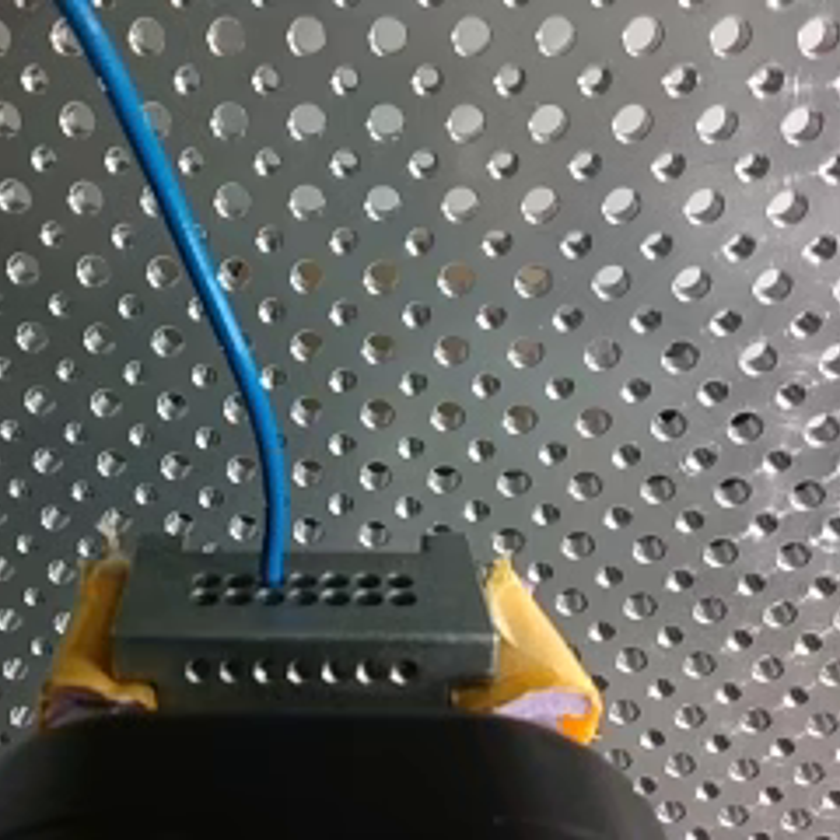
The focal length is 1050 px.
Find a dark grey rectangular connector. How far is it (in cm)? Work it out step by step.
Position in the image: (369, 638)
Endpoints: (116, 626), (487, 622)
Span in pixels = √((487 - 116)² + (626 - 622)²) = 371 px
Actual span ≈ 3.9 cm
Distance from the camera = focal length × actual span / span in pixels = 1050 × 3.9 / 371 = 11.0 cm
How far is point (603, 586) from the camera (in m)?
0.318
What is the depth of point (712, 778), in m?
0.345
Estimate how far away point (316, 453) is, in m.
0.309
